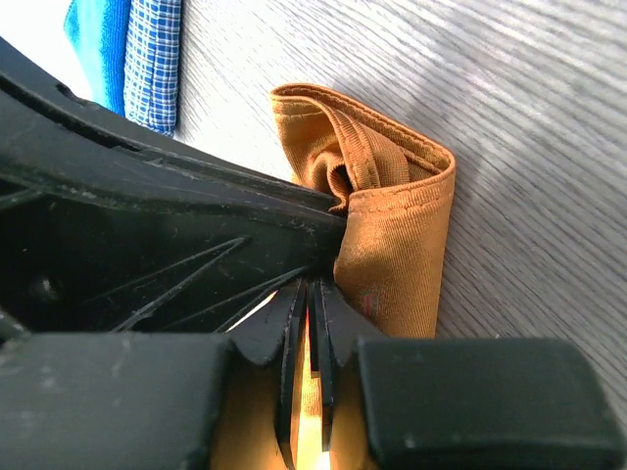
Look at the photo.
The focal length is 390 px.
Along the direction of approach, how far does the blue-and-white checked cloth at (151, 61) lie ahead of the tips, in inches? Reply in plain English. 5.9 inches in the pointing direction.
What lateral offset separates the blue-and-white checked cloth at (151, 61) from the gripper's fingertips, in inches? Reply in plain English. My estimate is 3.9 inches left.
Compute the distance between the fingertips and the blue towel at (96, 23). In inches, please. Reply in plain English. That's about 9.2 inches.
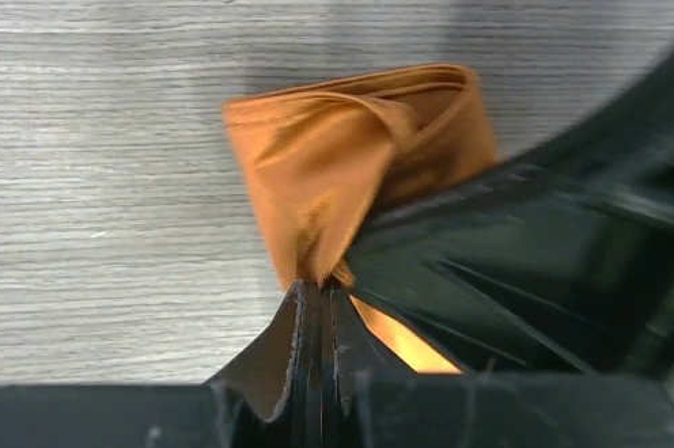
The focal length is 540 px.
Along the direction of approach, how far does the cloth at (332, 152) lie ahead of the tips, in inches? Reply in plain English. 1.1 inches in the pointing direction.
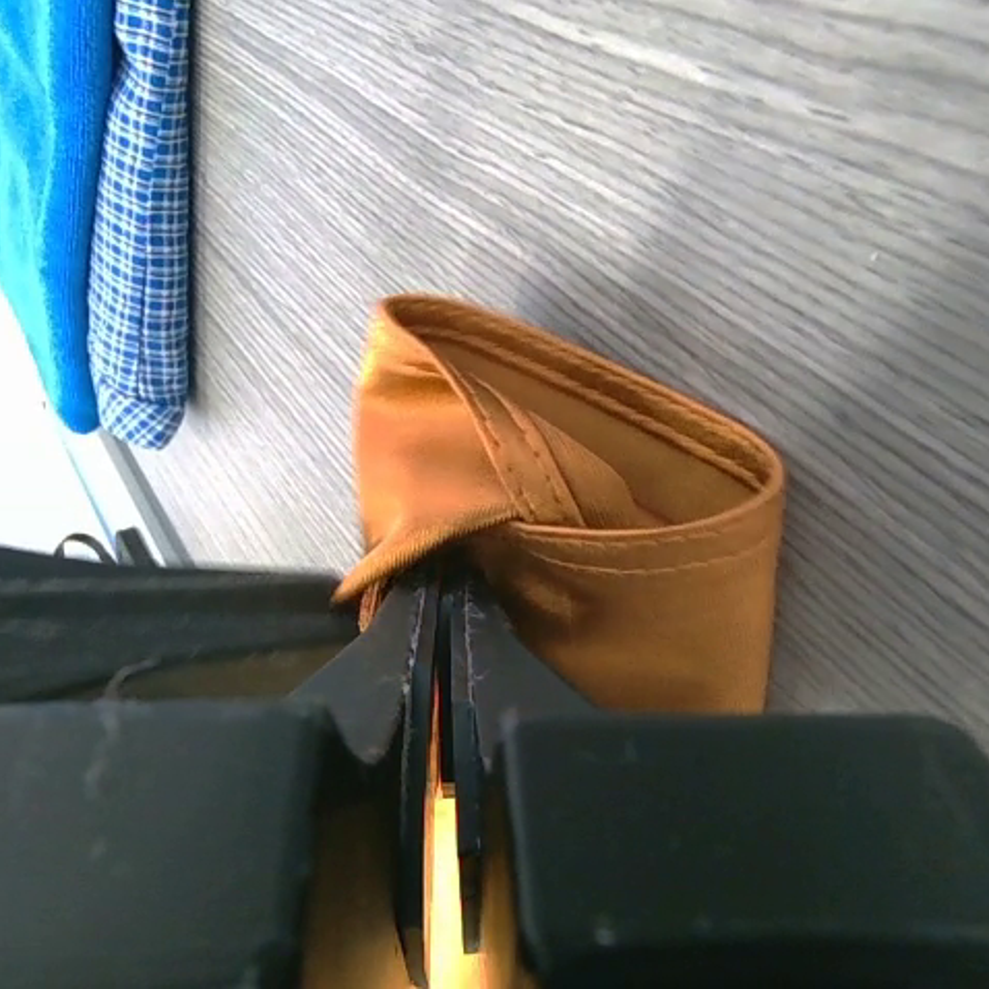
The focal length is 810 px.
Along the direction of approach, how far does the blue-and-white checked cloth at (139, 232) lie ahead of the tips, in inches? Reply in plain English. 5.8 inches in the pointing direction.
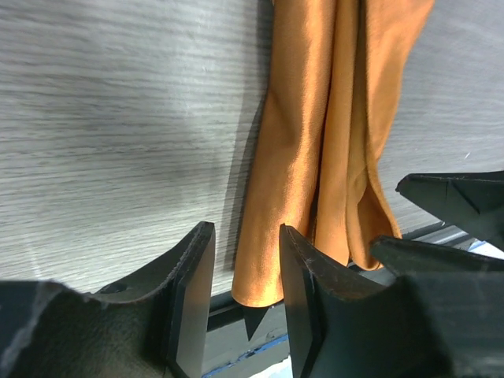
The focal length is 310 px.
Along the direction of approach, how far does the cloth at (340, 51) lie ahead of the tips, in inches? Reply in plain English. 2.0 inches in the pointing direction.
